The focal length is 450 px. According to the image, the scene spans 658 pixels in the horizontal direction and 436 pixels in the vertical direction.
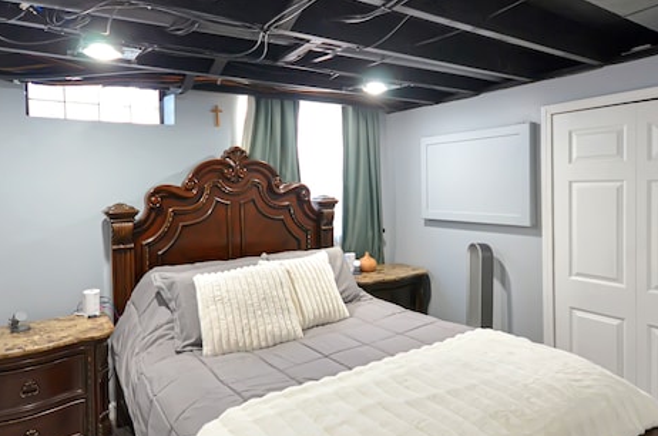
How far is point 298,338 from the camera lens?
2.40 metres

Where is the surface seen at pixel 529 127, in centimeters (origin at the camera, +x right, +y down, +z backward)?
(138, -62, -319)

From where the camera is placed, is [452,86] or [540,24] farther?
[452,86]

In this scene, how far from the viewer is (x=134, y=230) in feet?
9.22

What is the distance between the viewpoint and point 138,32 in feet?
7.13

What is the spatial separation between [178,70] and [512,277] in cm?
269

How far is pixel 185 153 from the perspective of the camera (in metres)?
3.16

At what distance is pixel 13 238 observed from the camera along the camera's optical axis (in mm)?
2596

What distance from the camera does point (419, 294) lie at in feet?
12.9

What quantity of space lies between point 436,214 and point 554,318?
1208 mm

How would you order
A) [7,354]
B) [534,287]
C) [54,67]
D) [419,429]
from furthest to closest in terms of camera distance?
[534,287]
[54,67]
[7,354]
[419,429]

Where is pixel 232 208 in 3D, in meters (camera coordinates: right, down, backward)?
(-0.68, -0.06, -3.18)

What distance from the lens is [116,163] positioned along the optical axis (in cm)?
290

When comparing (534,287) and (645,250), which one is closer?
(645,250)

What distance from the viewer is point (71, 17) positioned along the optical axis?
1.95 meters

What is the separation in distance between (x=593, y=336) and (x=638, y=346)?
256 millimetres

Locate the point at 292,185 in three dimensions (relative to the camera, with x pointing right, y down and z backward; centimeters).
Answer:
(-28, -24, -346)

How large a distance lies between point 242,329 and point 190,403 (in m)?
0.61

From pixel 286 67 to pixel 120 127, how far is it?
45.2 inches

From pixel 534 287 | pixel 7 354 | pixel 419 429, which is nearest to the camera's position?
pixel 419 429

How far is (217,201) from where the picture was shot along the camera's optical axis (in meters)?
3.11

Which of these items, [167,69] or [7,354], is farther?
[167,69]

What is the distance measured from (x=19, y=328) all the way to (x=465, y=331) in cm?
241
